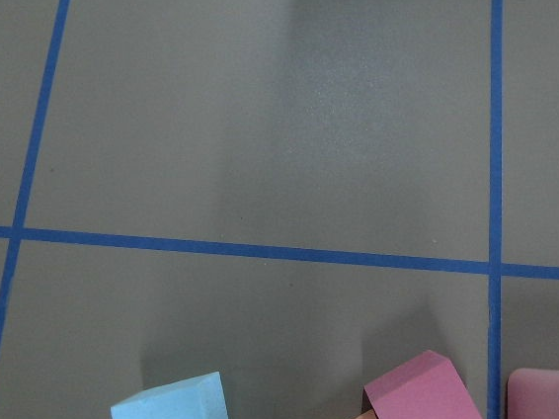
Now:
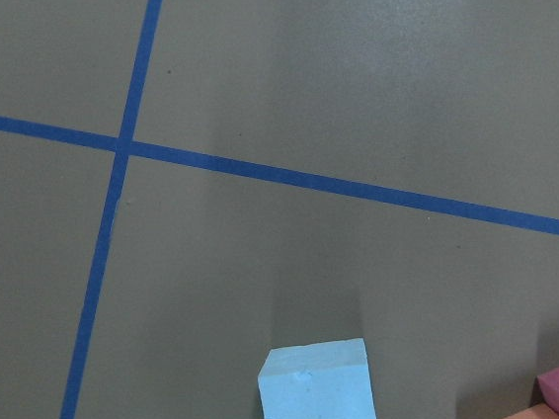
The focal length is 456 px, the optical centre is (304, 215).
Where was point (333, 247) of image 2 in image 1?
[190, 296]
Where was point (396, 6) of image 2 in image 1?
[227, 104]
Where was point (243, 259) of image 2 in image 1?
[117, 315]
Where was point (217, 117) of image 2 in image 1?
[92, 201]
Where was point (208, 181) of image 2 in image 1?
[86, 253]
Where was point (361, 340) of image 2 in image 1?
[218, 373]
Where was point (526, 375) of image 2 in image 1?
[357, 386]
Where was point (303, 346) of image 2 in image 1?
[170, 383]
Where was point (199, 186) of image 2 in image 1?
[78, 258]
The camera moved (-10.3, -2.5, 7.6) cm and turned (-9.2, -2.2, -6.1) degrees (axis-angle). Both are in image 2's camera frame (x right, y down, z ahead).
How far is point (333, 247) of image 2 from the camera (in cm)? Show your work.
In image 1: (190, 296)
Lens distortion: small
With the camera's turn undone = (190, 296) rotated by (9.2, 2.2, 6.1) degrees = (206, 210)
Shift in x = 206 - 333 = -127 px
Pixels from centre = 206 - 304 = -98 px
Depth = (focal length * move right - pixels from centre * move ahead) / shift = (456 * (-10.3) - (-98) * 7.6) / (-127) = (-4696.8 - (-744.8)) / (-127) = -3952 / (-127) = 31.1 cm
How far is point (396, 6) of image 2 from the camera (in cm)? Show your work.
In image 1: (227, 104)
Lens distortion: small
With the camera's turn undone = (227, 104) rotated by (9.2, 2.2, 6.1) degrees = (258, 16)
Shift in x = 258 - 396 = -138 px
Pixels from centre = 258 - 304 = -46 px
Depth = (focal length * move right - pixels from centre * move ahead) / shift = (456 * (-10.3) - (-46) * 7.6) / (-138) = (-4696.8 - (-349.6)) / (-138) = -4347.2 / (-138) = 31.5 cm
